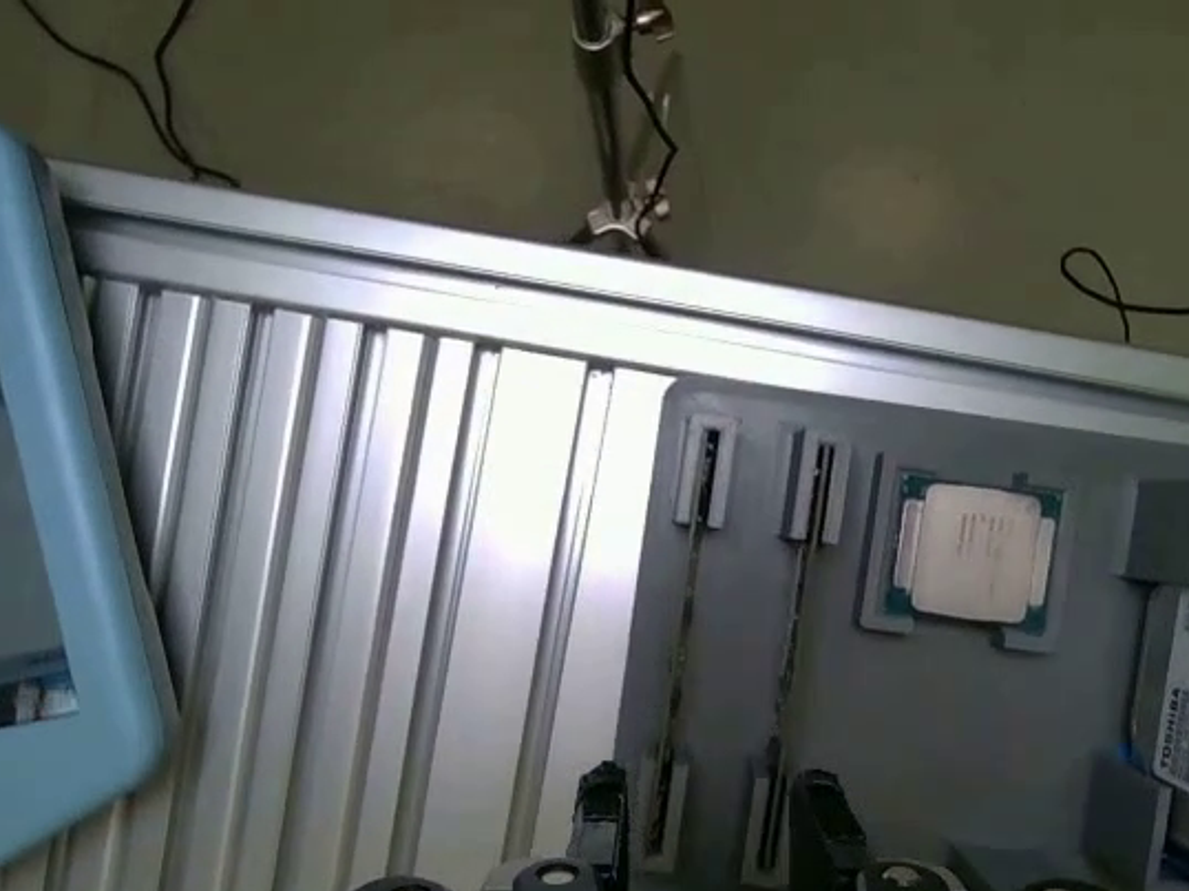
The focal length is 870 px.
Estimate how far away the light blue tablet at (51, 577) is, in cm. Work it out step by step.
Real span ≈ 20.3 cm
Endpoints: (51, 180), (51, 834)
Apparent span = 834 − 180 = 654 px
Depth = focal length × real span ÷ apparent span = 870 × 20.3 ÷ 654 = 27.0 cm
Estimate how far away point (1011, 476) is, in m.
0.29
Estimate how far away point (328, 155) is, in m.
1.13
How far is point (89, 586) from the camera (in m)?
0.26
